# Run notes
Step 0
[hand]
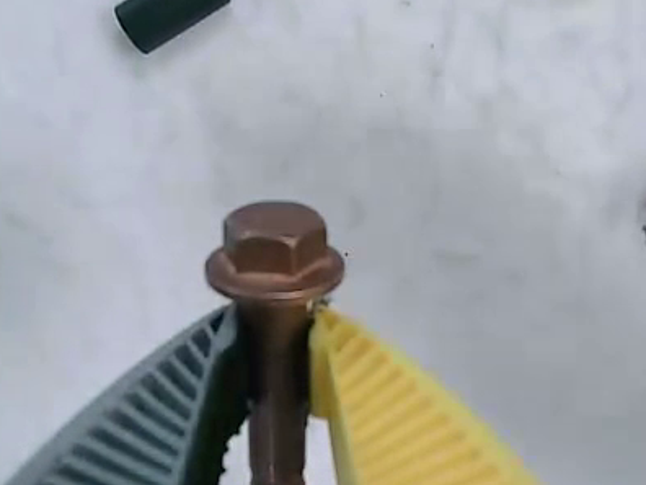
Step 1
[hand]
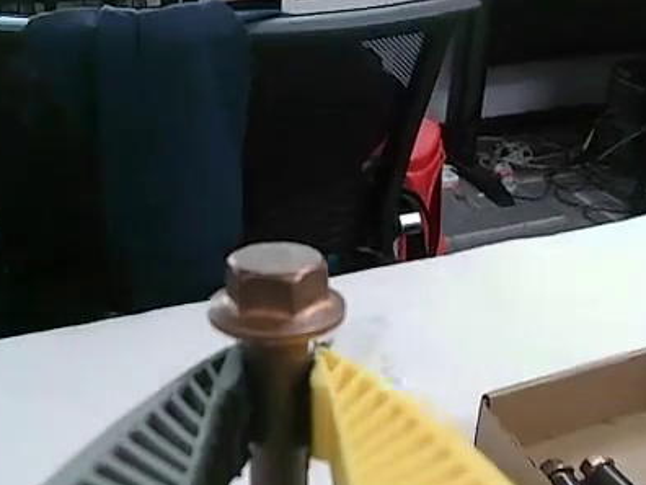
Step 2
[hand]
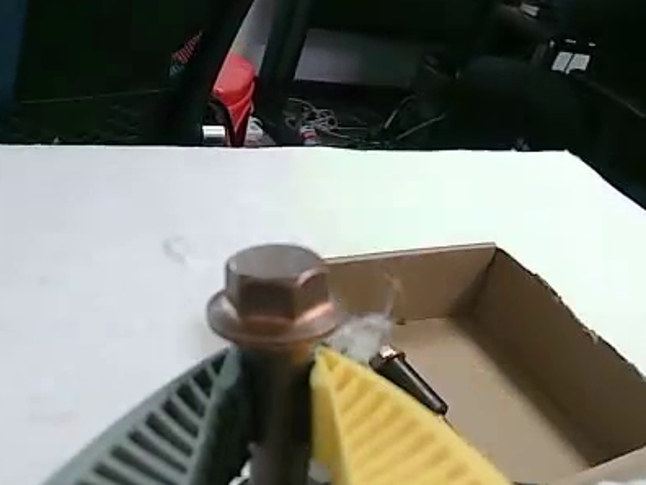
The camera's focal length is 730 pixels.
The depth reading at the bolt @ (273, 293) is 0.117 m.
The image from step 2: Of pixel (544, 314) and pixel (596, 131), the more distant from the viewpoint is pixel (596, 131).
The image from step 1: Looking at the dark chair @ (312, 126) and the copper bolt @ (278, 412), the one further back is the dark chair.
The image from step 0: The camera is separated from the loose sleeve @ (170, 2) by 0.250 m.
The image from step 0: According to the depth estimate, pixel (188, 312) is 0.276 m from the camera.
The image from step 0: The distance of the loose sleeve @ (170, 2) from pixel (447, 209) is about 0.121 m.
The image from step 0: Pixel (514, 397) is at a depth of 0.265 m.
